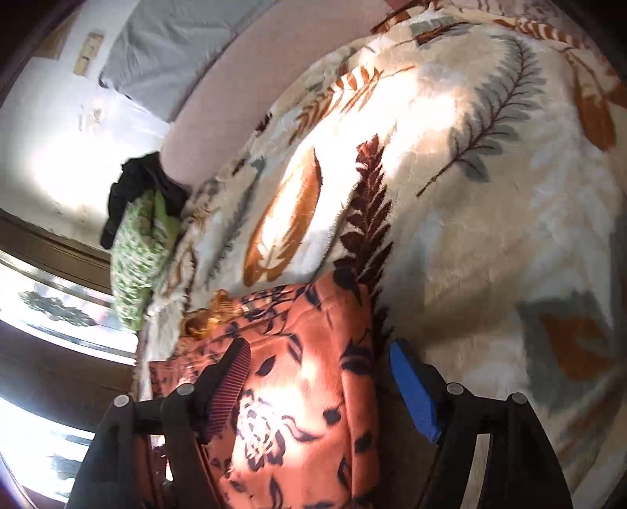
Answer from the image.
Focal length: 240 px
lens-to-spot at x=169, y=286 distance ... 53 centimetres
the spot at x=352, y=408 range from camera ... 11 centimetres
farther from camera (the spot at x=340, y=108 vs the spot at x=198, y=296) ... the spot at x=198, y=296
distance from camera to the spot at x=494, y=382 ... 9 centimetres
